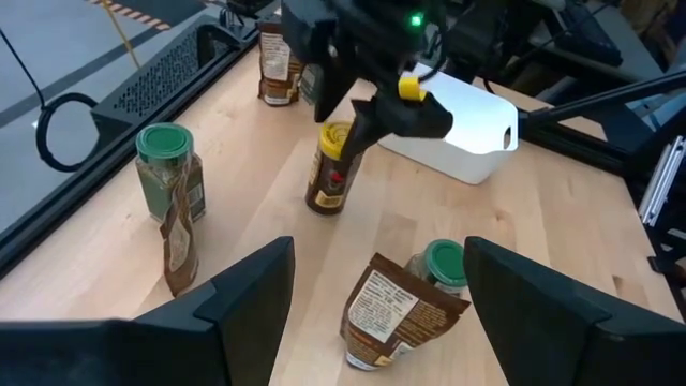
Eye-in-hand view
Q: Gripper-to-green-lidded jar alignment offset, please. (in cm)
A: Right 7.0 centimetres, then down 9.1 centimetres.
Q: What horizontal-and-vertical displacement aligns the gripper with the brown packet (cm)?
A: Right 2.6 centimetres, then down 12.6 centimetres.
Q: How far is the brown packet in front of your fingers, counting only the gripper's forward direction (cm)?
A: About 12.9 centimetres.
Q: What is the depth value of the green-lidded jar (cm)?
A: About 28.1 centimetres.
